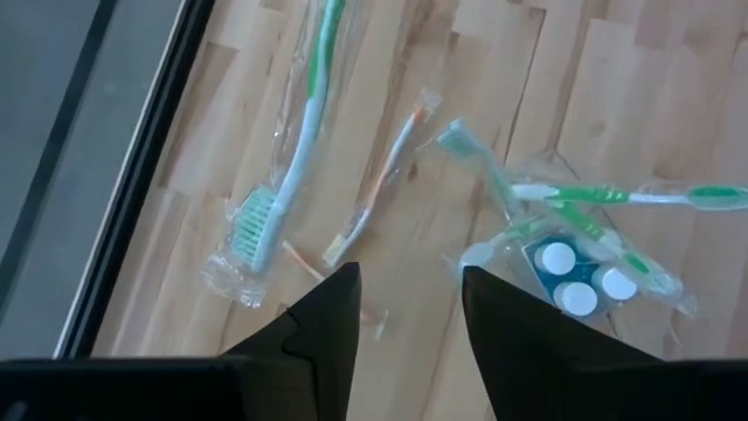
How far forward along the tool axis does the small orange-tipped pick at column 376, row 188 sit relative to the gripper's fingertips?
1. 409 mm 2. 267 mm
2.

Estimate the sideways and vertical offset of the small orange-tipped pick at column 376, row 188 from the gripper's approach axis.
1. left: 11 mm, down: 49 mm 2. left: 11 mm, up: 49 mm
1.

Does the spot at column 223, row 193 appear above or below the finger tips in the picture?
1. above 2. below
1.

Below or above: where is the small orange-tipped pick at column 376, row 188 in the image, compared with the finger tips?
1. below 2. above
2.

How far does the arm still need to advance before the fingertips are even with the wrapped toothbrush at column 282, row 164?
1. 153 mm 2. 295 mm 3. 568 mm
2.

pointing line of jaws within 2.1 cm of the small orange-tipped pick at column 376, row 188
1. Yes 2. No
2.

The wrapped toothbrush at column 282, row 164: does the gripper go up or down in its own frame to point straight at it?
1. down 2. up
1.

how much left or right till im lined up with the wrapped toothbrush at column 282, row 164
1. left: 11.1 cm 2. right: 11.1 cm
1.

